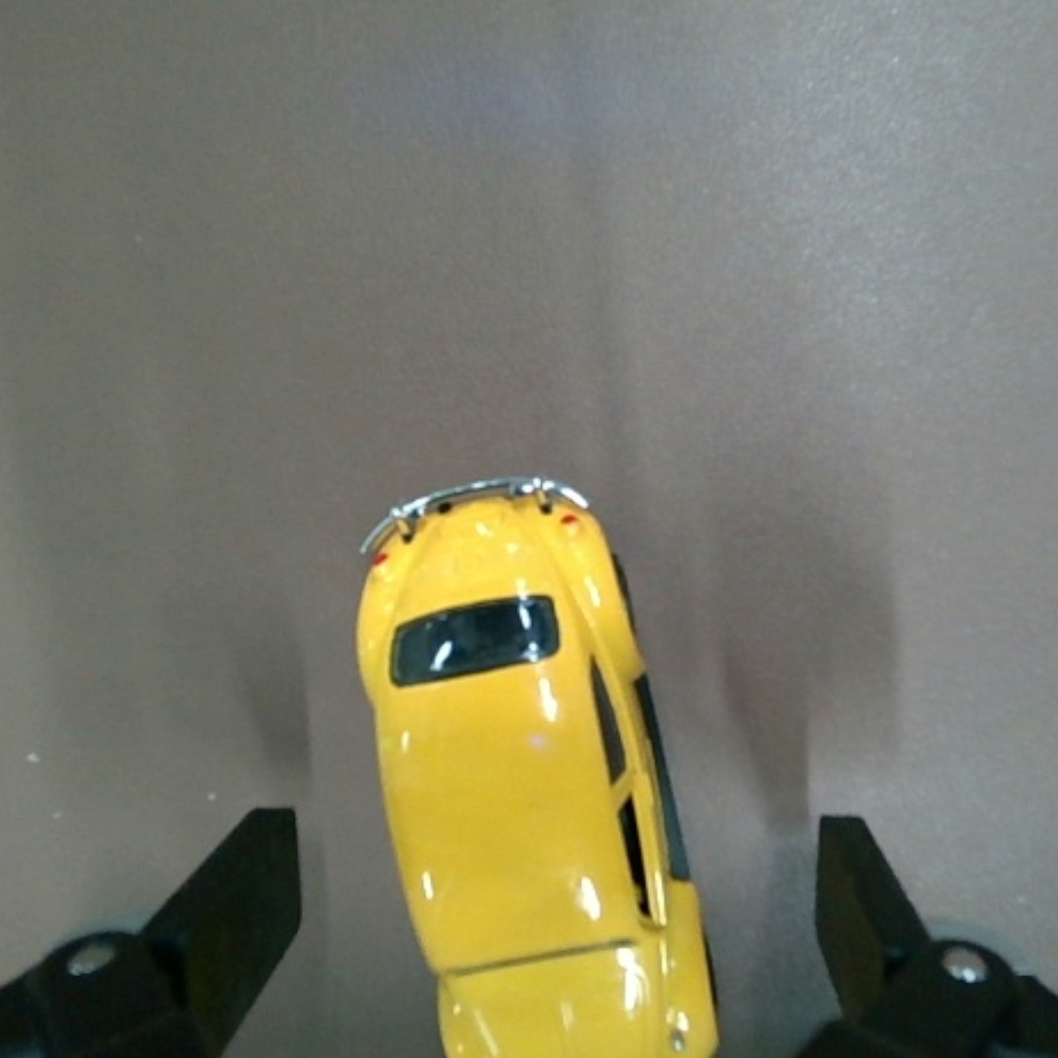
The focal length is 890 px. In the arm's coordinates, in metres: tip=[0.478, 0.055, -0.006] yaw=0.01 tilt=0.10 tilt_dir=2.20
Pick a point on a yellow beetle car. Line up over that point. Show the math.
Yellow beetle car: pixel (530, 786)
Going straight down, the gripper lands at: (565, 834)
Error right in the image: about 0.000 m
Error up in the image: about 0.022 m
Image right, in the arm's axes = (cos(yaw), sin(yaw)) = (cos(0.01), sin(0.01)) = (1.000, 0.010)
Image up, in the arm's axes = (-sin(yaw), cos(yaw)) = (-0.010, 1.000)
Move = error right * image right + error up * image up = 0.000 * (1.000, 0.010) + 0.022 * (-0.010, 1.000) = (0.000, 0.022) m
Target = tip + move = (0.478, 0.055) + (0.000, 0.022) = (0.478, 0.077) m
Distance to move = sqrt(0.000^2 + 0.022^2) = 0.022 m
Lined up already (within 0.02 m)? 0.022 >= 0.02, so no
